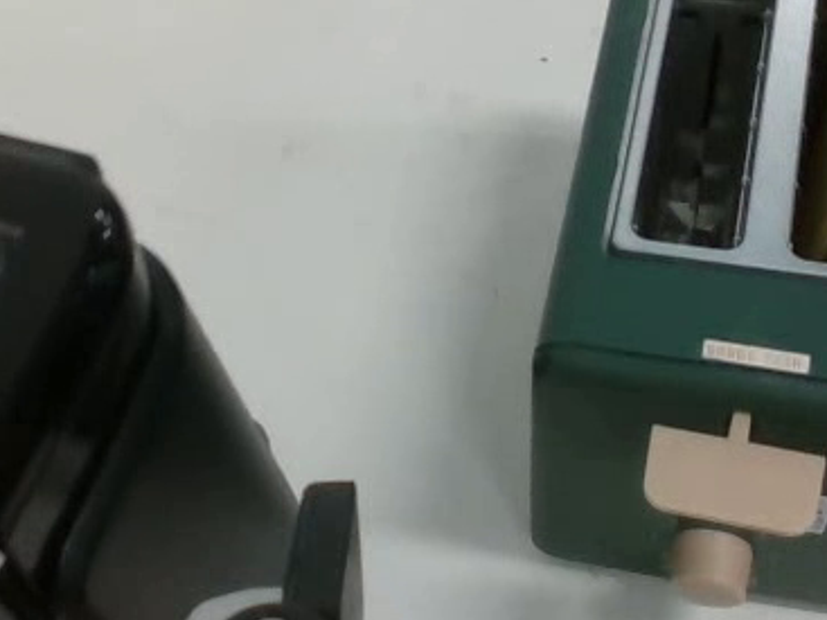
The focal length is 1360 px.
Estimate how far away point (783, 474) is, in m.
0.386
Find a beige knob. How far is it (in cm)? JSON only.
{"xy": [708, 555], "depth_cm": 46.2}
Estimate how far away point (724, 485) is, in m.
0.387
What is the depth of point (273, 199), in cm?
64.6
